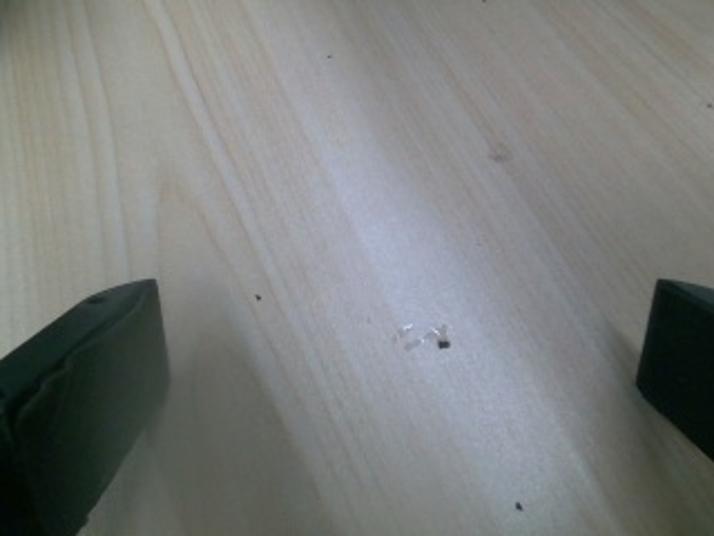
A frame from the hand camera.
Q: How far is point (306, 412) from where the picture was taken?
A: 9.3 cm.
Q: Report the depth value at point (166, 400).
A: 9.4 cm.
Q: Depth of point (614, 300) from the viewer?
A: 10.4 cm.
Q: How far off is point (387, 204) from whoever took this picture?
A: 11.5 cm.
